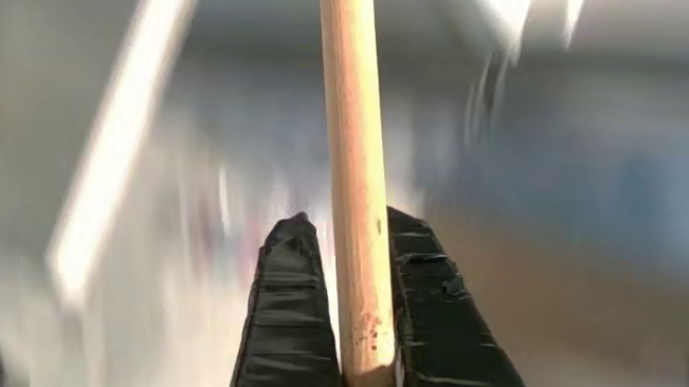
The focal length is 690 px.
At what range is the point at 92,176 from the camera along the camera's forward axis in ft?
1.336

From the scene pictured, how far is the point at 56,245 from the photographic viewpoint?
0.406 metres

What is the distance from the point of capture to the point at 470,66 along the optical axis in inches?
29.72

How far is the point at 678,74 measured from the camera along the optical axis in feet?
2.174
